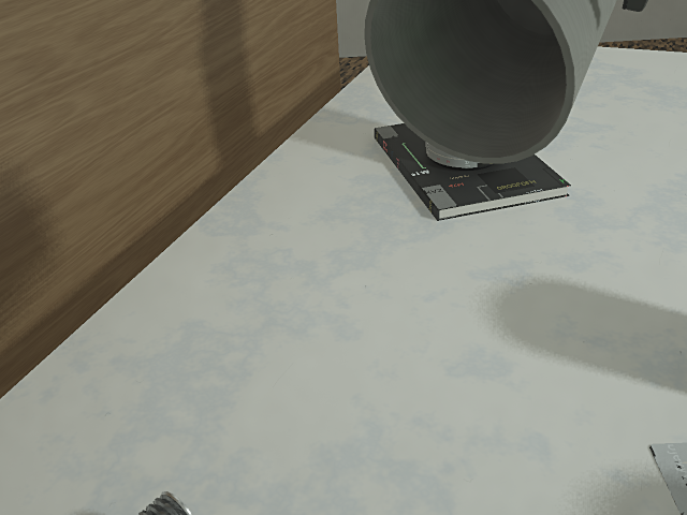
### please estimate depth for the point at (406,16)
Tell me briefly.
I'd estimate 11.2 inches.

### what depth is the point at (648,514) at
Tell me briefly.
Estimated at 13.5 inches.

### How far from the point at (648,514) is the point at (466,175)? Tell me briefly.
Roughly 13.7 inches.

### How far is it from the point at (506,50) over to the point at (406,16)? Tell me briefly.
Roughly 2.3 inches in a straight line.

### Could you check which is nearer to the camera, the point at (506,50) or the point at (642,244)? Tell me briefly.
The point at (506,50) is closest.

### The point at (11,88) and the point at (642,244): distance? Tell me briefly.
Looks like 19.9 inches.

### Find the depth of the point at (466,175). Tell me briefly.
24.5 inches.

### Give me the range from the camera to the point at (476,31). Tell me briefly.
12.3 inches or so.

